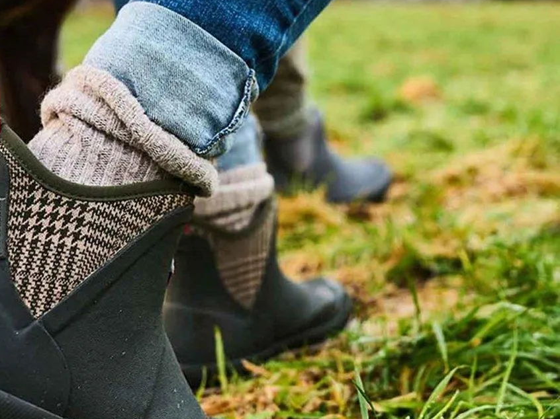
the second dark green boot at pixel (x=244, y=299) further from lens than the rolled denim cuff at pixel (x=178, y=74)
Yep
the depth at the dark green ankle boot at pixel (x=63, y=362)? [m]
Roughly 0.889 m
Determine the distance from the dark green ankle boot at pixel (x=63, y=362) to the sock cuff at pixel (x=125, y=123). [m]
Roughly 0.142 m
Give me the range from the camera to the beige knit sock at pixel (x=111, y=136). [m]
Roughly 0.900 m
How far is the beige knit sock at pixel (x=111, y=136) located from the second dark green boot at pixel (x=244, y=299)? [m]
Roughly 0.333 m
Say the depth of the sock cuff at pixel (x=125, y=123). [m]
Roughly 0.889 m
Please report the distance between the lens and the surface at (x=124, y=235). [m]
Roughly 0.911 m
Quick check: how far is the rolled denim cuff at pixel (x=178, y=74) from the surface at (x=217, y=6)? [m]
Roughly 0.049 m
